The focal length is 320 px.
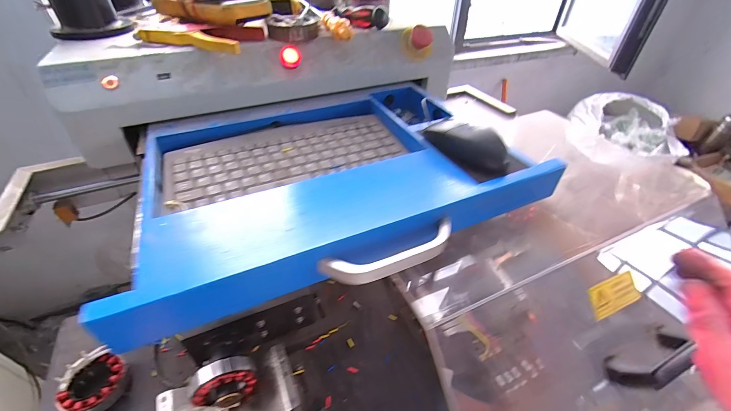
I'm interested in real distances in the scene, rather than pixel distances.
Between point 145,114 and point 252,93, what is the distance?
139 millimetres

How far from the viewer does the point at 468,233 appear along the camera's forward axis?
638mm

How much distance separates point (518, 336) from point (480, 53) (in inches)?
51.51

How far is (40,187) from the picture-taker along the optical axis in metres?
0.44

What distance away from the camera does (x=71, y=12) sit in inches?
18.42

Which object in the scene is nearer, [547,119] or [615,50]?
[547,119]

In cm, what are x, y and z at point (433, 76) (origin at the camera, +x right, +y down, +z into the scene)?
(12.2, -23.3, 57.6)

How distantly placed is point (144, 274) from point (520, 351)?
555 mm

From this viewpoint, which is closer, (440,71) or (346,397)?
(346,397)

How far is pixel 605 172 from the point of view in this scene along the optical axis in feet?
4.26

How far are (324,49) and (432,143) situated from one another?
0.24 metres

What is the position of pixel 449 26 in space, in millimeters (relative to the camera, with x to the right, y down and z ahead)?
(372, -795, 1414)

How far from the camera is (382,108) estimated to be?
0.49m

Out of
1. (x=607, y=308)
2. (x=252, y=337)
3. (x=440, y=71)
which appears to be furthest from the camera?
(x=440, y=71)

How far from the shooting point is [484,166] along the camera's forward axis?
14.33 inches

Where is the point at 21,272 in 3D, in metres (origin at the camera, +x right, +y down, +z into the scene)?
(-1.499, 0.291, 1.390)

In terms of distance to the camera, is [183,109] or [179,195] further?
[183,109]

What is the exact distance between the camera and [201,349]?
0.47 m

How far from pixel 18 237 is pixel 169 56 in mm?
1551

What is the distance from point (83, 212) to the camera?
475 mm

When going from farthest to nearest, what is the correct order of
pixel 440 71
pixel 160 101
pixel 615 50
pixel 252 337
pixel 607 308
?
pixel 615 50, pixel 440 71, pixel 252 337, pixel 160 101, pixel 607 308

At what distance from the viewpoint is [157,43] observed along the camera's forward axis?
438 mm

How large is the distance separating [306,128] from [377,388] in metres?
0.43
